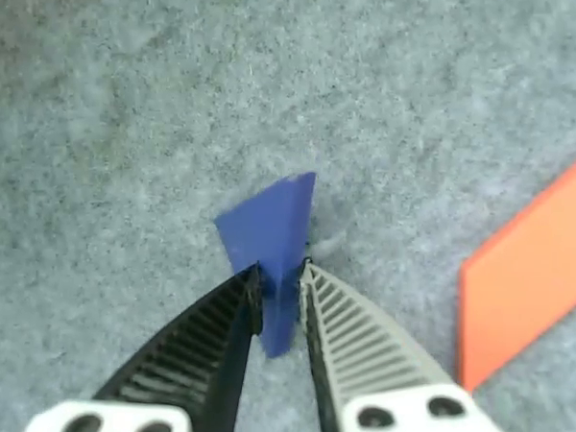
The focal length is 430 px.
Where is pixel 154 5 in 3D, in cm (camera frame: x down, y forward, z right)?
(-5.5, 11.4, -3.5)

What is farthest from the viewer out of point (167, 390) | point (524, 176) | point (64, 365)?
point (64, 365)

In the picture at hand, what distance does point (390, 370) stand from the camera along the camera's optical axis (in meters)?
0.084

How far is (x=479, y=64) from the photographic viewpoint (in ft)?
0.341

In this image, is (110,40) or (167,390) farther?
(110,40)

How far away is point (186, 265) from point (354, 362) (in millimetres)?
57

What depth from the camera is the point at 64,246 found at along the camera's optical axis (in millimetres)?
127

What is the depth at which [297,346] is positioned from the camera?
4.70 inches

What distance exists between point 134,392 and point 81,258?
0.195 feet

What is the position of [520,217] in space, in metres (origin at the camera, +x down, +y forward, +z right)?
(0.000, 0.107, 0.057)

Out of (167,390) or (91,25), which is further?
(91,25)

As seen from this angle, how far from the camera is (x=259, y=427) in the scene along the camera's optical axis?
4.95 inches

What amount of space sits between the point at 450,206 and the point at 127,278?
91mm

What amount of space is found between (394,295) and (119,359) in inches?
3.25

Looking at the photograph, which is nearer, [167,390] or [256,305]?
[167,390]

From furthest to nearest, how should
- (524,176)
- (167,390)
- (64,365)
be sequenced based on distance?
(64,365), (524,176), (167,390)

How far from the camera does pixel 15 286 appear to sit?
13.2 centimetres

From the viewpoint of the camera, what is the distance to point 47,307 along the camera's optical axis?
0.131 m

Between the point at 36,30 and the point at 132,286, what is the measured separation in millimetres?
76

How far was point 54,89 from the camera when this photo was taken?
122mm

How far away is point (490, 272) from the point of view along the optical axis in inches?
4.30

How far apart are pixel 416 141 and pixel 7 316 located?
130 millimetres

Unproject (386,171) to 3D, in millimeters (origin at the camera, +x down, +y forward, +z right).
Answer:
(-11, 111, 25)
